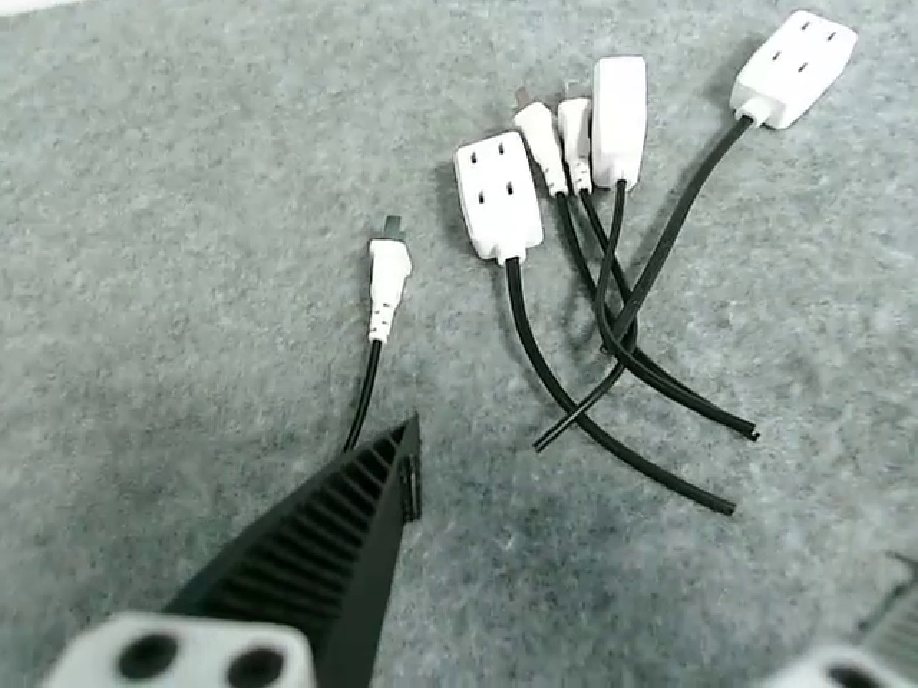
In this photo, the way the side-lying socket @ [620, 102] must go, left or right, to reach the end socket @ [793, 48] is right.
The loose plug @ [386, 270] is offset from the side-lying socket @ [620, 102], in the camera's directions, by 9.1 cm left, 6.6 cm down and 0.5 cm back.
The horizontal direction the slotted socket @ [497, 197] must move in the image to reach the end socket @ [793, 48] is right.
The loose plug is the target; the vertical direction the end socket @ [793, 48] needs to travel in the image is down.
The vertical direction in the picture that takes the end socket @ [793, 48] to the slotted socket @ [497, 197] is down.
